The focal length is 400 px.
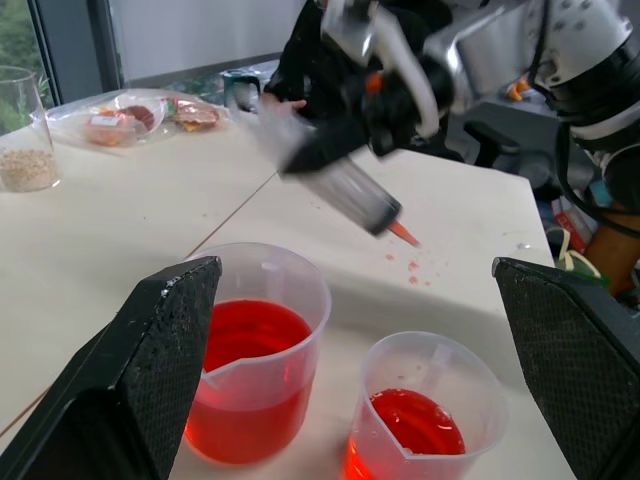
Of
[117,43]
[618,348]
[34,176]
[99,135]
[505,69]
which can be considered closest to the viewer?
[618,348]

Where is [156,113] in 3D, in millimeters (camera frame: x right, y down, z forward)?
(-256, -201, 615)

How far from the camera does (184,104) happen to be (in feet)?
2.196

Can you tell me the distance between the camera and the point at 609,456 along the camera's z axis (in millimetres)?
62

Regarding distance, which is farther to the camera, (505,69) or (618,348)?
(505,69)

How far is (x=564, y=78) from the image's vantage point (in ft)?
0.876

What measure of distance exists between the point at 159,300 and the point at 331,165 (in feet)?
0.588

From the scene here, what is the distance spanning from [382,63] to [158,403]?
0.215 meters

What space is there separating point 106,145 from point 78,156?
42mm

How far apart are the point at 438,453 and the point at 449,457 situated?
5.3 cm

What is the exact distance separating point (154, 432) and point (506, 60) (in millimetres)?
275

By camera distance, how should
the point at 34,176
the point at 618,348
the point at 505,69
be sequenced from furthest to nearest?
the point at 34,176
the point at 505,69
the point at 618,348

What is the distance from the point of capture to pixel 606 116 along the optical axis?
0.269 metres

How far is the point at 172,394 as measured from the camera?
0.070 meters

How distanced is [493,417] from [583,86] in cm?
22.4

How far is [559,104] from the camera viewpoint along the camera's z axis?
0.284 meters

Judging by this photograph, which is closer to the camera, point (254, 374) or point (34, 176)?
point (254, 374)

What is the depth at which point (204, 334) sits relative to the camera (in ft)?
0.286

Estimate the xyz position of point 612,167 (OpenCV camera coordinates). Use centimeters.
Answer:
(21.2, -5.4, 28.3)

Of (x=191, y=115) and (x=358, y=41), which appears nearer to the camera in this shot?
(x=358, y=41)

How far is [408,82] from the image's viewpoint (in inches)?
8.66

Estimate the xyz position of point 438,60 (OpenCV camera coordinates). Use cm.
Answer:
(6.9, -10.7, 23.1)

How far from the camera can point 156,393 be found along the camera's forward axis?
0.213 ft
